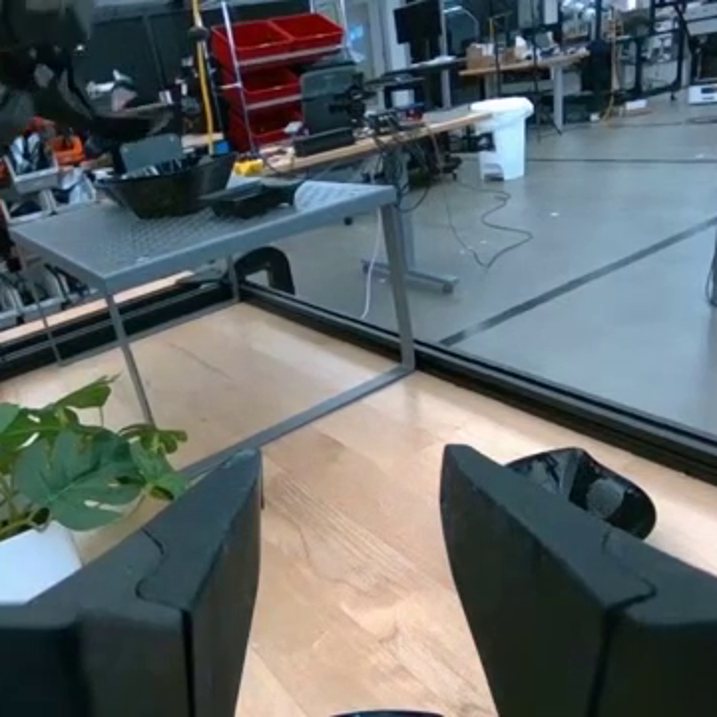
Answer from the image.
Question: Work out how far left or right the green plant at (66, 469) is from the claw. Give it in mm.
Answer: Relative to the jaws, the side-to-side position of the green plant at (66, 469) is 112 millimeters to the left.

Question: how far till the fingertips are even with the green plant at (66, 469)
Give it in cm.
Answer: Only counting the approach direction, the green plant at (66, 469) is forward of the fingertip plane by 16.7 centimeters.

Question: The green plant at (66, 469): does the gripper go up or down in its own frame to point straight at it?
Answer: To aim directly at the green plant at (66, 469), the end effector must shift, in its own frame, down.

